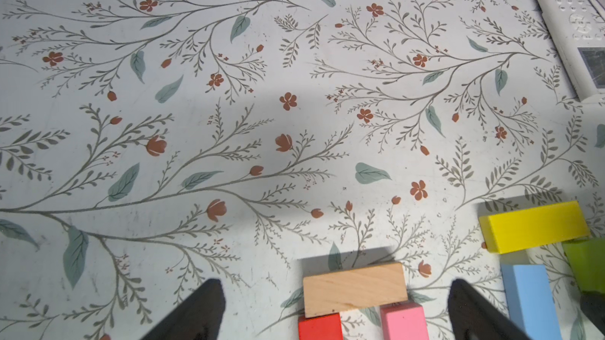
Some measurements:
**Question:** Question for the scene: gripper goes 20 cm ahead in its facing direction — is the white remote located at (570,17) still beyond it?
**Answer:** yes

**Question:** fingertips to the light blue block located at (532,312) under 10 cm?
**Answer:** no

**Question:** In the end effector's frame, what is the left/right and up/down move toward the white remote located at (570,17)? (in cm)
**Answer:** right: 27.5 cm; up: 8.0 cm

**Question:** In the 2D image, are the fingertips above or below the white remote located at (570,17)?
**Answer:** below

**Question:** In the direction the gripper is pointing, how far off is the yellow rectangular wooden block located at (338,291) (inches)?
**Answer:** about 2.2 in

